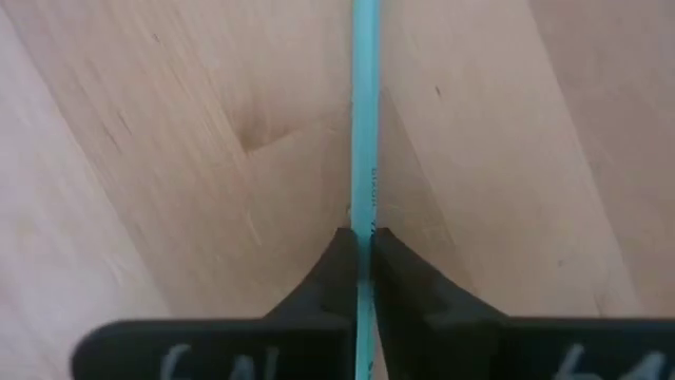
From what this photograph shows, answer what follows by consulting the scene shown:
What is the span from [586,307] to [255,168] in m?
0.098

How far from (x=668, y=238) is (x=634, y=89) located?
0.135ft

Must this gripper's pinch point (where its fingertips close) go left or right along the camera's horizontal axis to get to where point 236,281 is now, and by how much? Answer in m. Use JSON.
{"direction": "left", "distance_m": 0.037}

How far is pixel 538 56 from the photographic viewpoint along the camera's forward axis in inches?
3.19

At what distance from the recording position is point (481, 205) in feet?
0.288

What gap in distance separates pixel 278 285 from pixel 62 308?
0.194 feet

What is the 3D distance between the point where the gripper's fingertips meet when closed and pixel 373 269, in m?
0.019

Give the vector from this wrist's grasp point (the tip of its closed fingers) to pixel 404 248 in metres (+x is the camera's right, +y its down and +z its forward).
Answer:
(0.006, -0.004, -0.023)

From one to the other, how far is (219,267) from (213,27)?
0.059 m

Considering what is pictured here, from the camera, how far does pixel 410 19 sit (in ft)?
0.260

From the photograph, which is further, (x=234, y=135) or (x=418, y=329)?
(x=234, y=135)

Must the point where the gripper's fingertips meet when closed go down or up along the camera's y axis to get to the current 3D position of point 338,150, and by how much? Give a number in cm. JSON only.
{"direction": "up", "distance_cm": 2.8}

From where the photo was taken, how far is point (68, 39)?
3.11 inches

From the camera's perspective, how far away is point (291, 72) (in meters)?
0.081

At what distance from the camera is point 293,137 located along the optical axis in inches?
3.30

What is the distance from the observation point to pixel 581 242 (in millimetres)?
90

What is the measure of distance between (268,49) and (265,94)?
0.010 m

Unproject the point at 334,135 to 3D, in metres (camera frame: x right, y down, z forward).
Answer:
(-0.001, -0.013, 0.084)

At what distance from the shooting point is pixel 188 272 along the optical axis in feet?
0.295

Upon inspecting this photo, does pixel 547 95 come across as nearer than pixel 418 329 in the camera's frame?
No

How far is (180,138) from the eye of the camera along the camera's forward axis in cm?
8.3

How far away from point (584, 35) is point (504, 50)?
1.9cm

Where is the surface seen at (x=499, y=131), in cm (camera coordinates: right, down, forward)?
(4.0, -1.4, 8.4)

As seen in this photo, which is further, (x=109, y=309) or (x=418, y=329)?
(x=109, y=309)

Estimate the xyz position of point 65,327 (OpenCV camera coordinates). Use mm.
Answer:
(-74, 38, 92)
